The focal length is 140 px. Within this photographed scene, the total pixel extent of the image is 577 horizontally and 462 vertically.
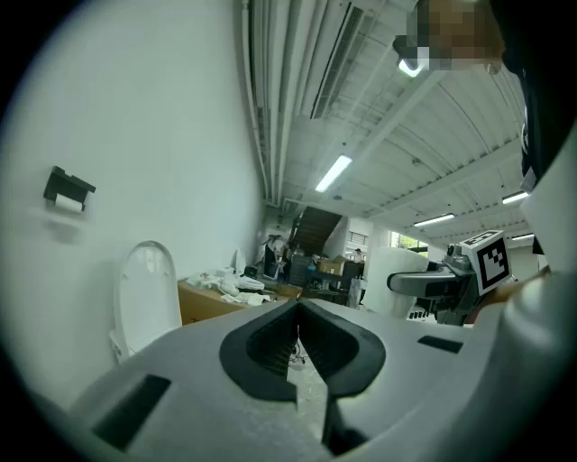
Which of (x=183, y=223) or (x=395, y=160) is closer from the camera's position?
(x=183, y=223)

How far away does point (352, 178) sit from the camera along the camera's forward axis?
8.899 ft

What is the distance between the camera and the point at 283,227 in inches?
197.68

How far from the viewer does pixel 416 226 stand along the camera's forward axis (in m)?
3.88

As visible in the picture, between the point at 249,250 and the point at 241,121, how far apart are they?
10.321ft

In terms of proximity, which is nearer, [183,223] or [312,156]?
[183,223]

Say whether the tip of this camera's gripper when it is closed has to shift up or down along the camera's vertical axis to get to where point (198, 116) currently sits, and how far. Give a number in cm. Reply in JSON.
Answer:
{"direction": "up", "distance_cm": 83.2}

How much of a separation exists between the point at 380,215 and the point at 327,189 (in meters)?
1.89

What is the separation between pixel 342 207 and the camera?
3991mm

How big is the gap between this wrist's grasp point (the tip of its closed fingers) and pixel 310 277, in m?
3.77

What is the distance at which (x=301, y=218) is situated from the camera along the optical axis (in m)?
4.55

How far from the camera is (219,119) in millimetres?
898

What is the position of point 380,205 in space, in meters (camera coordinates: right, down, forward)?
(2.563, -0.709, 3.472)

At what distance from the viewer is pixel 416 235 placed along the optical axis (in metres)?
3.87

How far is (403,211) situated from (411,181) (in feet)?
4.31

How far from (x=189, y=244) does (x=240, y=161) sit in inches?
48.68

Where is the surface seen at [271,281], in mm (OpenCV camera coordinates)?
(-534, 1381, 3510)

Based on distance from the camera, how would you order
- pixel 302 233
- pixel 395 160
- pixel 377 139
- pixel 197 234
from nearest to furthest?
pixel 197 234 → pixel 377 139 → pixel 395 160 → pixel 302 233

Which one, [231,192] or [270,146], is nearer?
[231,192]

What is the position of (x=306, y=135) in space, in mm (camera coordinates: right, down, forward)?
(230, -1507, 1915)

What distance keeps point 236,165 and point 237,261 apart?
1700 mm

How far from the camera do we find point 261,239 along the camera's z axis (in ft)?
16.38

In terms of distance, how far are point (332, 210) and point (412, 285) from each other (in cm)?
407.4

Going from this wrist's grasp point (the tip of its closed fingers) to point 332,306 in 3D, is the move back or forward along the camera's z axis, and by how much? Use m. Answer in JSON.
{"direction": "back", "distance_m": 0.022}

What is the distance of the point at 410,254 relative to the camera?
0.534 feet

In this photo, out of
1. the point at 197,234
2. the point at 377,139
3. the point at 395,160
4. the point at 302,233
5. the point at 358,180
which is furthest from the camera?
the point at 302,233

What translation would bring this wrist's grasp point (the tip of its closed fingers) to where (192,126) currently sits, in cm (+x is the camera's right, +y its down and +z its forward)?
(-67.0, -74.3, 54.7)
